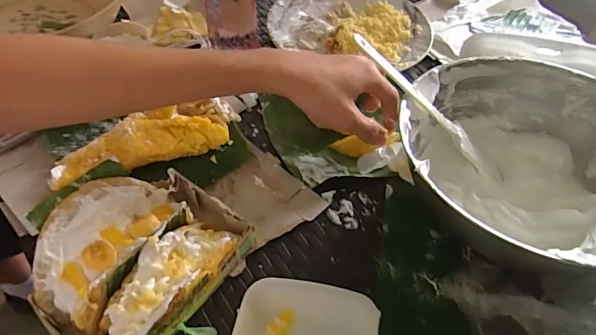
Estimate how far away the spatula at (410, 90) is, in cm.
40.2
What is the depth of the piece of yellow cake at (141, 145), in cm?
45.4
